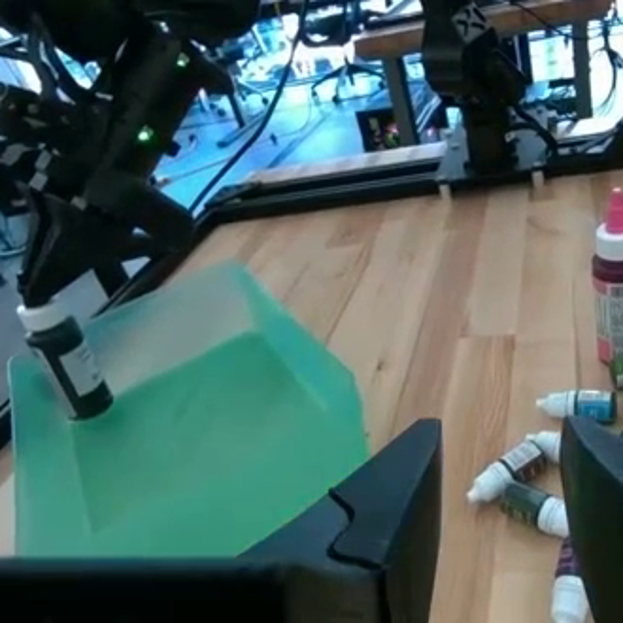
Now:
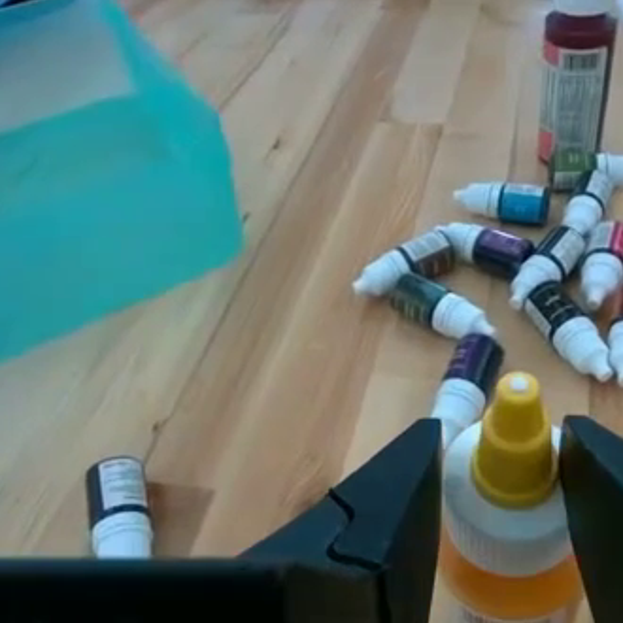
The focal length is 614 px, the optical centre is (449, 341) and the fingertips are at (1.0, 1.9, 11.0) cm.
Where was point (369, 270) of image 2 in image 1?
[479, 482]
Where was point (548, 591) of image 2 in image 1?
out of view
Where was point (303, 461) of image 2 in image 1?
out of view
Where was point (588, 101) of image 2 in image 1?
out of view
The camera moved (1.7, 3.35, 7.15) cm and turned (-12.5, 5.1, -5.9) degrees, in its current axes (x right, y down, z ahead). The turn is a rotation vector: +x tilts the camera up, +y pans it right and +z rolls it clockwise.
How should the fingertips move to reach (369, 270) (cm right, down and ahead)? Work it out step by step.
Match in image 1: (479, 482)
Lens distortion: small
With the camera's turn undone = (479, 482) rotated by (12.5, -5.1, 5.9) degrees = (417, 345)
Disparity in y = 345 - 270 = 75 px
Pixels from centre = 345 - 341 = 4 px
Depth = (focal length * move down - pixels from centre * move ahead) / disparity = (614 * 3.35 - 4 * 7.15) / 75 = (2056.9 - 28.6) / 75 = 2028.3 / 75 = 27.0 cm
Right of the camera = (x - centre x) * depth / focal length = (369 - 449) * 27.0 / 614 = -3.5 cm
Down from the camera = (y - centre y) * depth / focal length = (270 - 341) * 27.0 / 614 = -3.1 cm
Offset = (right, down, depth) - fingertips = (-3.5, -3.1, 27.0) - (1.0, 1.9, 11.0) = (-4.5, -5.0, 16.0) cm
Between the fingers? no
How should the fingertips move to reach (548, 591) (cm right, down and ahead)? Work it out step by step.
Match in image 1: out of view, so can't triangulate
Depth ~ 10.8 cm
Right of the camera = (x - centre x) * depth / focal length = (548 - 449) * 10.8 / 614 = 1.7 cm
Down from the camera = (y - centre y) * depth / focal length = (591 - 341) * 10.8 / 614 = 4.4 cm
Offset = (right, down, depth) - fingertips = (1.7, 4.4, 10.8) - (1.0, 1.9, 11.0) = (0.7, 2.5, -0.2) cm
Between the fingers? no
